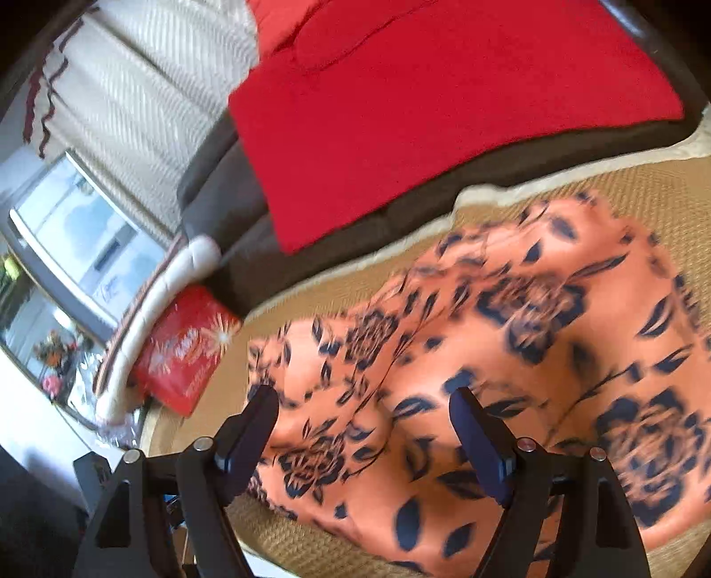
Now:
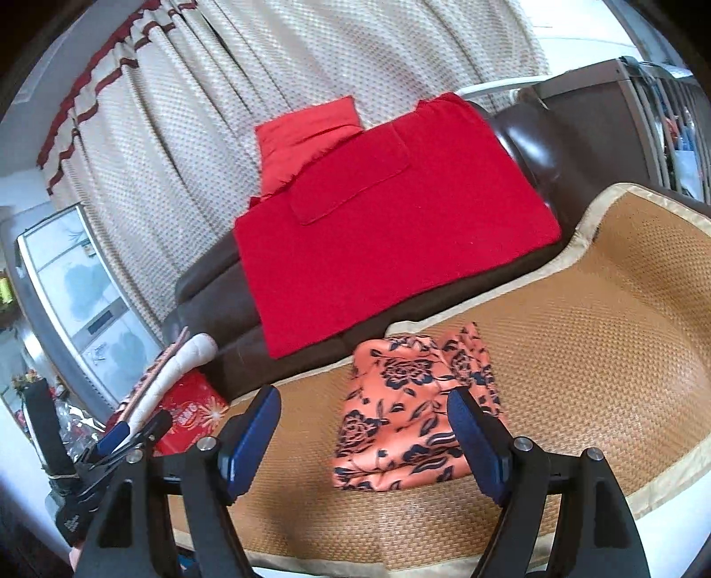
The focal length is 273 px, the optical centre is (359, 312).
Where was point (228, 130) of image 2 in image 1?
[212, 10]
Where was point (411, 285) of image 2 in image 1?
[490, 131]
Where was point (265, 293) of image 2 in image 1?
[268, 168]
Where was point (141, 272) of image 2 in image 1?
[147, 190]
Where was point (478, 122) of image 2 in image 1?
out of view
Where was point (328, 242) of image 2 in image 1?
[350, 83]
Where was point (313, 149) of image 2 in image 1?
out of view
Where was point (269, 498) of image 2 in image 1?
hidden
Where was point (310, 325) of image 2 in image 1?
[332, 202]
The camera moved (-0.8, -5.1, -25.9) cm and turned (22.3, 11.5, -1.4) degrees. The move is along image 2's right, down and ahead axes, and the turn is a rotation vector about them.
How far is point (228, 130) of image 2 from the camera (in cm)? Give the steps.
Same point in image 1: (212, 10)
Lens distortion: too large to triangulate
Depth: about 81.5 cm
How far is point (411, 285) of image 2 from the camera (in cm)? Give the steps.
Same point in image 1: (490, 131)
Lens distortion: too large to triangulate
Depth: about 65.1 cm
